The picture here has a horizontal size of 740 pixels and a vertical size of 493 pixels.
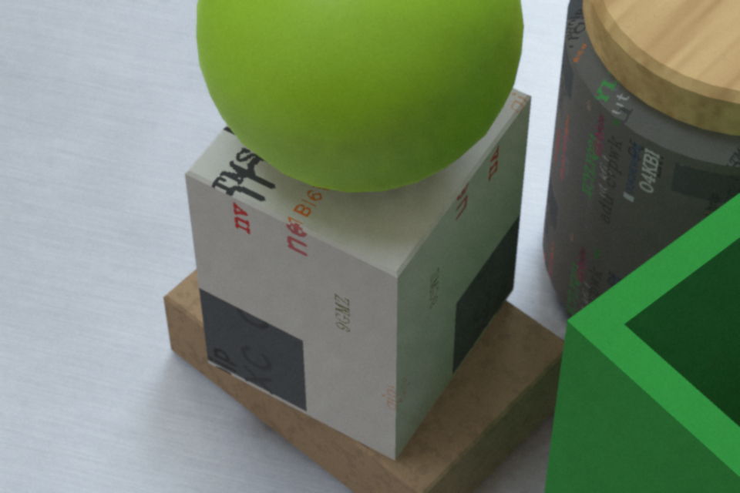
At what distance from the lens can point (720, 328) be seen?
446 millimetres

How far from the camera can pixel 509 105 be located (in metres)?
0.459

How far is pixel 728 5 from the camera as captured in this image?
18.31 inches

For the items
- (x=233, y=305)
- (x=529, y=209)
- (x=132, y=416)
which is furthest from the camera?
(x=529, y=209)

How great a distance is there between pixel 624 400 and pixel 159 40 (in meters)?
0.256

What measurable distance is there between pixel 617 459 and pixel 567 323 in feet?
0.115

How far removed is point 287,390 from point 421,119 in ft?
0.378

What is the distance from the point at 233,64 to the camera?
408mm

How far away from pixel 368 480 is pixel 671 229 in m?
0.099

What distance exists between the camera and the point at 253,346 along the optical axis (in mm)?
490

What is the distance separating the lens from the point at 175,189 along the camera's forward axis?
57.8 cm

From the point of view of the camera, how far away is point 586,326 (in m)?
0.404

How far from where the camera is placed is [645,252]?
49.8cm

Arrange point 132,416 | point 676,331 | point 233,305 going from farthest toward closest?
point 132,416 > point 233,305 > point 676,331

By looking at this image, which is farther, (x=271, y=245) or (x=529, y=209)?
(x=529, y=209)

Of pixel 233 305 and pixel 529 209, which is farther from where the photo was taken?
pixel 529 209

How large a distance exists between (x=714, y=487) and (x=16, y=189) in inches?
10.17

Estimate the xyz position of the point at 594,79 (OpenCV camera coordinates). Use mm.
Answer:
(53, -39, 476)

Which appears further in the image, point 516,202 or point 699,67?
point 516,202

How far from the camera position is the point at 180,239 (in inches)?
22.35

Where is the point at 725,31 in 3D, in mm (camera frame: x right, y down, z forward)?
(81, -49, 460)

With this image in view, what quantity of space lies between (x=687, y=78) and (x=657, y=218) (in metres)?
0.046

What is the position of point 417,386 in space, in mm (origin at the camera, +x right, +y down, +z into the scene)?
(11, 34, 482)
